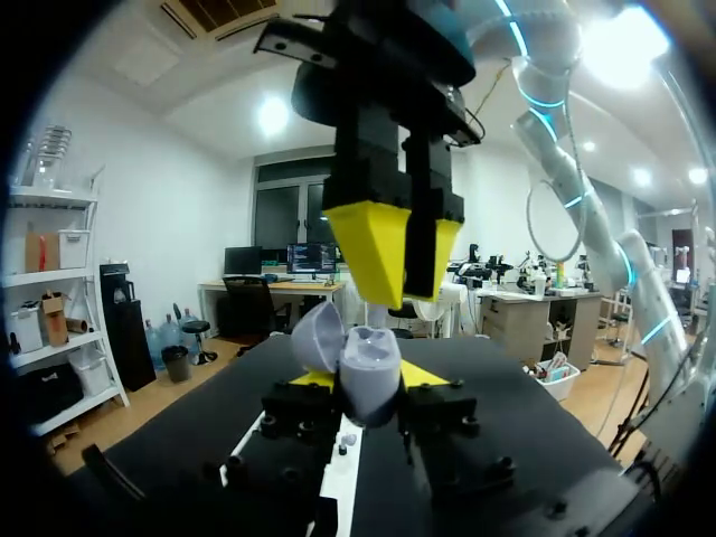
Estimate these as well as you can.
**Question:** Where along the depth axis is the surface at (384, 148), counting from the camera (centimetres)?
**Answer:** 7.0 cm

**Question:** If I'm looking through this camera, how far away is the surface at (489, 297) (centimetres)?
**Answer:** 150.9 cm

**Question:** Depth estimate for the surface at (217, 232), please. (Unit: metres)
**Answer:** 2.564 m

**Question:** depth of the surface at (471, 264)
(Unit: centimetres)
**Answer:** 170.1 cm

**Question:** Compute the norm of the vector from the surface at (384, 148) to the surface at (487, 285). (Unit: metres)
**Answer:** 1.907 m

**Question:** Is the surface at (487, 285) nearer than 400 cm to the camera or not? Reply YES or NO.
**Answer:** YES

